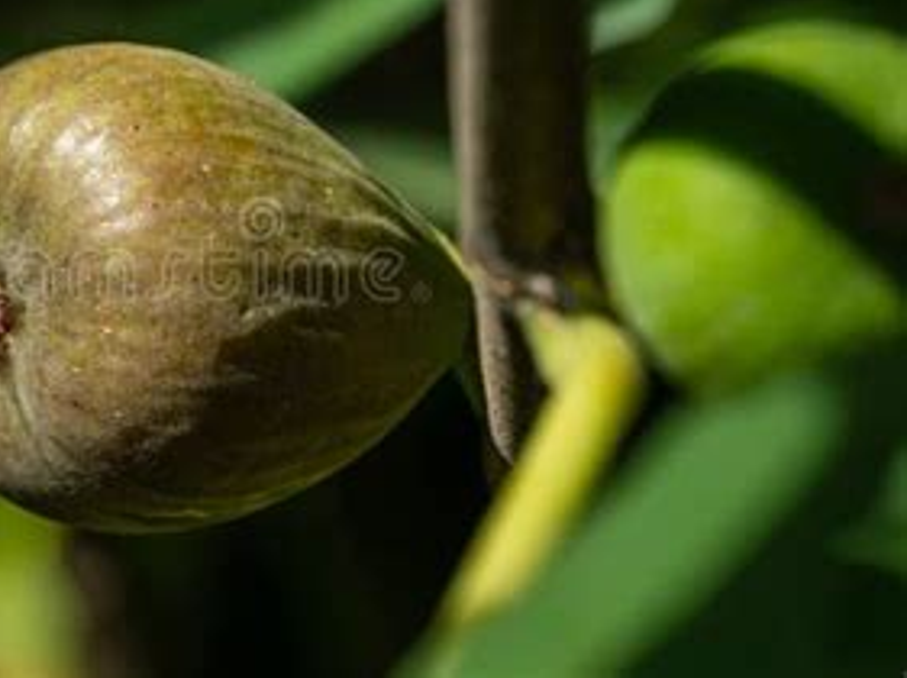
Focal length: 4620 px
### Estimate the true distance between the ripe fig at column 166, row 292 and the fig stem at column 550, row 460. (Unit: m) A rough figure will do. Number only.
0.06

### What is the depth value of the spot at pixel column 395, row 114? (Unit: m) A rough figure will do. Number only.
0.63

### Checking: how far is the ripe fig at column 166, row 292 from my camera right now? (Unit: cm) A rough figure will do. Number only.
40

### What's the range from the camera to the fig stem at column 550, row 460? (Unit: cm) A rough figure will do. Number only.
44

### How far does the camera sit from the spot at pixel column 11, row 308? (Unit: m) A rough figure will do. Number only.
0.42

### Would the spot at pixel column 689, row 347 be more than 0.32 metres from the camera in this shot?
Yes.

